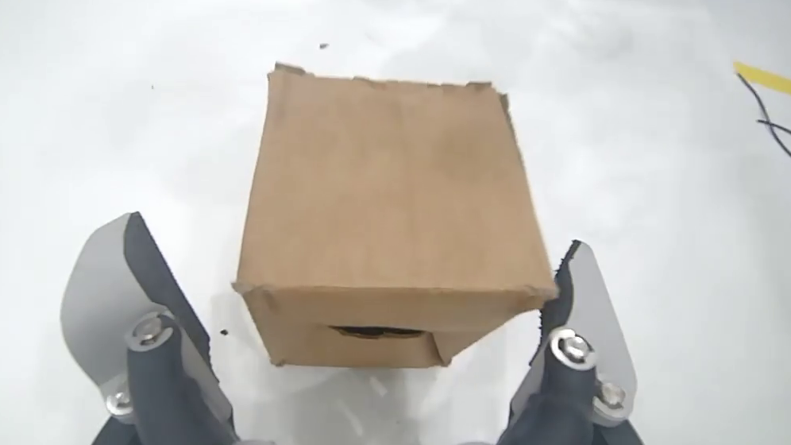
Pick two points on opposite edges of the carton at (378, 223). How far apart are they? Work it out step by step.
Actual size ≈ 7.6 cm
Edge pixels: (247, 211), (542, 238)
Size in the image = √((542 − 247)² + (238 − 211)²) = 296 px
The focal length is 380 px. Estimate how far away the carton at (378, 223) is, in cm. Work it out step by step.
Distance from the camera = focal length × actual size ÷ size in the image = 380 × 7.6 ÷ 296 = 9.8 cm
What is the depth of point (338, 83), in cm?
12.7
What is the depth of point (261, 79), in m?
0.235
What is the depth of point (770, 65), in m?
1.351
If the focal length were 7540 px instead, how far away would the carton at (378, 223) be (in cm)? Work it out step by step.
Distance from the camera = focal length × actual size ÷ size in the image = 7540 × 7.6 ÷ 296 = 193.6 cm
